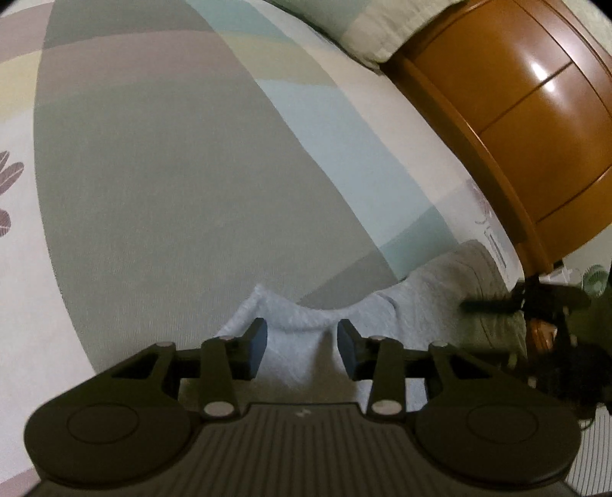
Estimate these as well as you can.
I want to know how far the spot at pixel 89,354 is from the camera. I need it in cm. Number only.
10.7

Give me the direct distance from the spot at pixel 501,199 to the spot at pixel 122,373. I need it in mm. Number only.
716

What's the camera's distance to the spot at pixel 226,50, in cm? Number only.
27.8

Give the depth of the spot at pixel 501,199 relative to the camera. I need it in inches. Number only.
21.1

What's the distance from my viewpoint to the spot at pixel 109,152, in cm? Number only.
15.4

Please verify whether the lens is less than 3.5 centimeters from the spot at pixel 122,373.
No.

